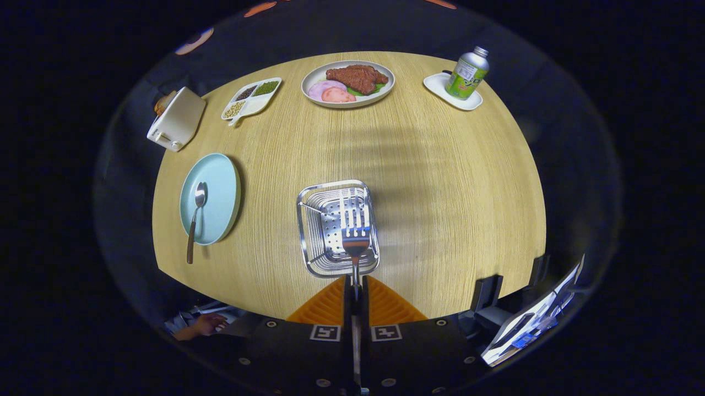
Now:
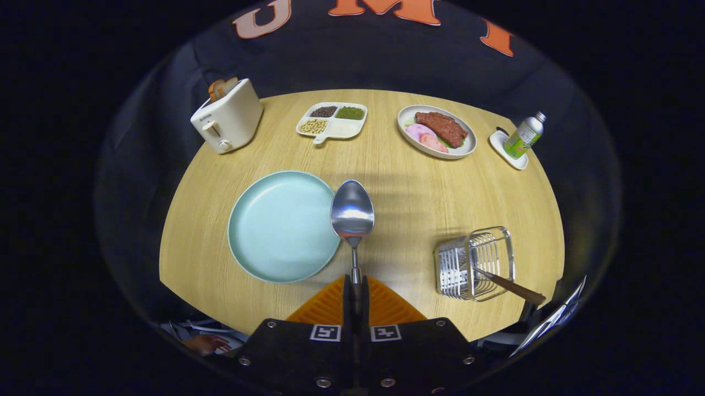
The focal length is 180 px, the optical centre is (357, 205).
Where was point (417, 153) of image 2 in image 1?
[319, 109]
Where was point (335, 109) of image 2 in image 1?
[254, 88]
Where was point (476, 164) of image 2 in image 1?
[396, 108]
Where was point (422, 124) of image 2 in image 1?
[331, 79]
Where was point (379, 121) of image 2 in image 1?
[292, 88]
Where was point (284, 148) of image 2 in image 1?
[215, 134]
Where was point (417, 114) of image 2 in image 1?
[328, 71]
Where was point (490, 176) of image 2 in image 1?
[413, 119]
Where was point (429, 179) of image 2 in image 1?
[326, 133]
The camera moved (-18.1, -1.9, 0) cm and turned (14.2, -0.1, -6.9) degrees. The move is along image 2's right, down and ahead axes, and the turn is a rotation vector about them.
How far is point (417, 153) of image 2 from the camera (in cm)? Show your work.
Same point in image 1: (319, 109)
Lens distortion: too large to triangulate
Depth by eye ≈ 35.6 cm
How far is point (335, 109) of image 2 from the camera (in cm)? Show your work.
Same point in image 1: (254, 88)
Lens distortion: too large to triangulate
Depth by eye ≈ 42.2 cm
